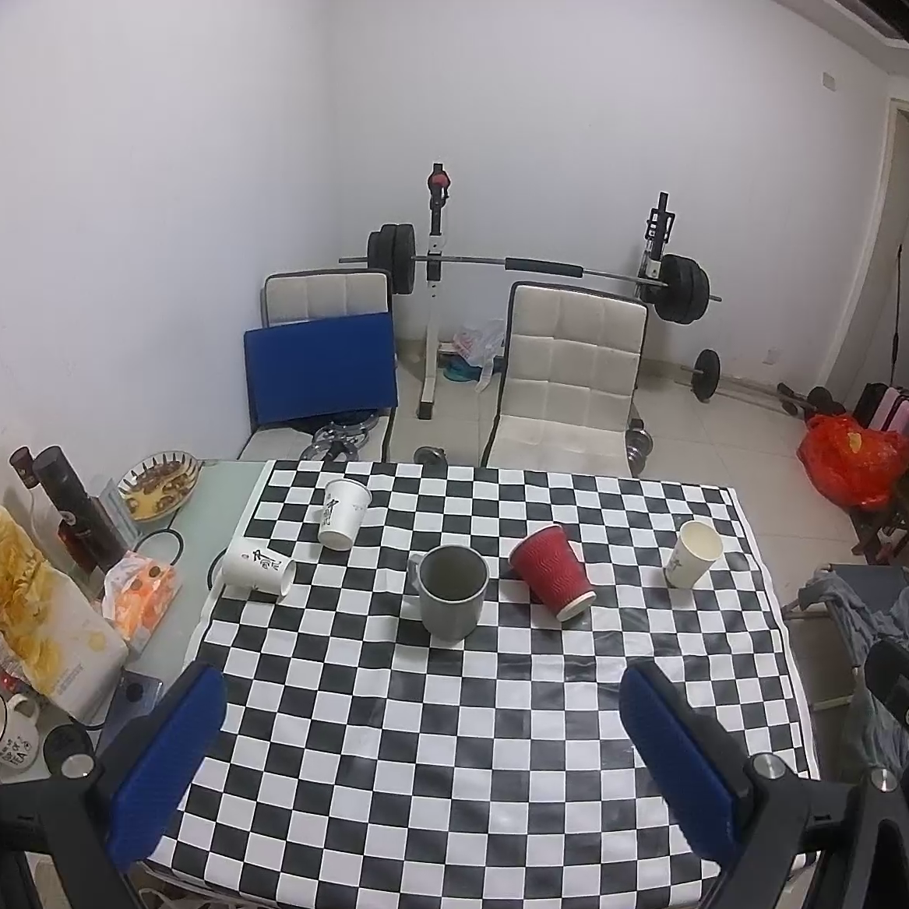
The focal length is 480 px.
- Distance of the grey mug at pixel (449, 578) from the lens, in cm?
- 59.8 centimeters
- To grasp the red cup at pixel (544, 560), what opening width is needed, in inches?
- 2.9 inches
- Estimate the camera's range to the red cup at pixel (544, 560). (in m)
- 0.603 meters
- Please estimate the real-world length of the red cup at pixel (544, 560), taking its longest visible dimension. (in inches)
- 4.8 inches
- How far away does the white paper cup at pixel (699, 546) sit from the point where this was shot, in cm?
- 59.6 centimeters
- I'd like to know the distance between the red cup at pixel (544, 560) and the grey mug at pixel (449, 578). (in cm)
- 12.5 centimeters
